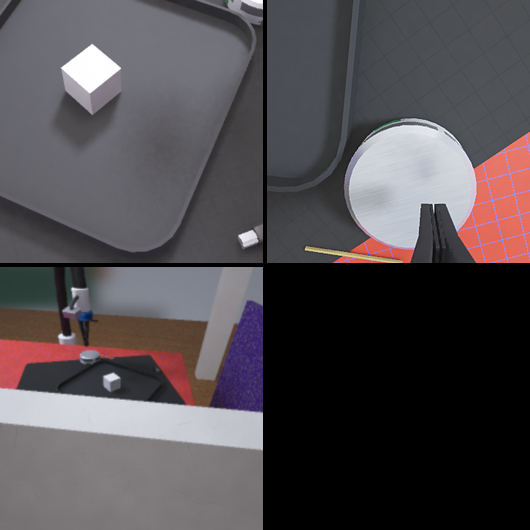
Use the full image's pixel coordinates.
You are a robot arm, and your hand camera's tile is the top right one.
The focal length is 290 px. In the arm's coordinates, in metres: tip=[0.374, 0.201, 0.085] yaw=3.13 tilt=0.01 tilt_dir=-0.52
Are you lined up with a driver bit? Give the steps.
Driver bit: pixel (352, 255)
Where the gripper would land: (429, 190)
Error right in the picture ≈ -0.056 m
Error up in the picture ≈ -0.070 m
Picture right, in the arm's axes = (cos(yaw), sin(yaw)) = (cos(3.13), sin(3.13)) = (-1.000, 0.012)
Picture up, in the arm's axes = (-sin(yaw), cos(yaw)) = (-0.012, -1.000)
Move = error right × picture right + error up × picture up = -0.056 × (-1.000, 0.012) + (-0.070) × (-0.012, -1.000) = (0.057, 0.069) m
New position = tip + move = (0.374, 0.201) + (0.057, 0.069) = (0.431, 0.270) m
Length of the move = √(0.057² + 0.069²) = 0.089 m
Lined up (within 0.02 m)? 0.089 ≥ 0.02, so no
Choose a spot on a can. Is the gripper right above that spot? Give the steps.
Can: pixel (407, 180)
Where the gripper would land: (429, 190)
Error right in the picture ≈ -0.014 m
Error up in the picture ≈ 0.006 m
Picture right, in the arm's axes = (cos(yaw), sin(yaw)) = (cos(3.13), sin(3.13)) = (-1.000, 0.012)
Picture up, in the arm's axes = (-sin(yaw), cos(yaw)) = (-0.012, -1.000)
Move = error right × picture right + error up × picture up = -0.014 × (-1.000, 0.012) + 0.006 × (-0.012, -1.000) = (0.014, -0.006) m
New position = tip + move = (0.374, 0.201) + (0.014, -0.006) = (0.388, 0.195) m
Length of the move = √(0.014² + (-0.006)²) = 0.015 m
Lined up (within 0.02 m)? 0.015 < 0.02, so yes
